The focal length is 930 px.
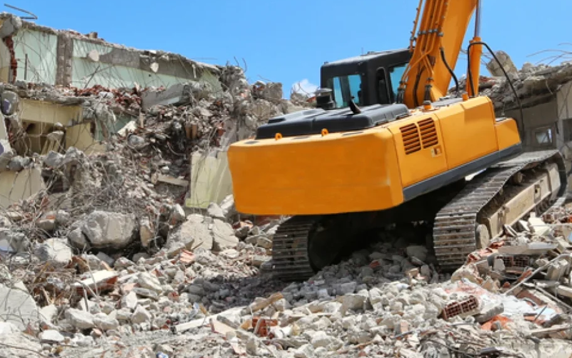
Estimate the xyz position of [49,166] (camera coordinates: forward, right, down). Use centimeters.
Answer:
(1474, -370, -21)

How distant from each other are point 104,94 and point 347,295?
10.9 meters

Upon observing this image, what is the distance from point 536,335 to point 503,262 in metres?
1.70

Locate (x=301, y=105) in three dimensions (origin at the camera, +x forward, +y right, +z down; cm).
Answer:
(1747, 29, -140)

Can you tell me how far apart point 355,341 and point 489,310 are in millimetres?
1096

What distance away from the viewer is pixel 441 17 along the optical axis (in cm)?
963

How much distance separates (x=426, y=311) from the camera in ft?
23.4

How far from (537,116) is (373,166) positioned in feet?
26.0

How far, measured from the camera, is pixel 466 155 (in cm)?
938

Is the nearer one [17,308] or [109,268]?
[17,308]

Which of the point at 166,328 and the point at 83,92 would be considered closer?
the point at 166,328

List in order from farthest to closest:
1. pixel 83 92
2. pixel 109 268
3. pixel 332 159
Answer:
pixel 83 92 → pixel 109 268 → pixel 332 159

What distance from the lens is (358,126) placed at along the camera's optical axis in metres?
8.59

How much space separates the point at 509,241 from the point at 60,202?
633 centimetres

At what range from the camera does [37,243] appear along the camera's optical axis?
10.7 meters

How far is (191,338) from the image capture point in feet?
24.6

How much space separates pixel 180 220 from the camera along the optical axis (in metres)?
11.7

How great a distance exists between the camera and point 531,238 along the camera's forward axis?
30.1 feet

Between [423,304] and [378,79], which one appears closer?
[423,304]

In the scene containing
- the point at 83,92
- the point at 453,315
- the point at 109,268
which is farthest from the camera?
the point at 83,92

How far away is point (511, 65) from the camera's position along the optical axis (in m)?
15.9

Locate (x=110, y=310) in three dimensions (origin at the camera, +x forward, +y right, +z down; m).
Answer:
(8.85, -1.63, 1.21)

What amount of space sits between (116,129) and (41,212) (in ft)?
17.5
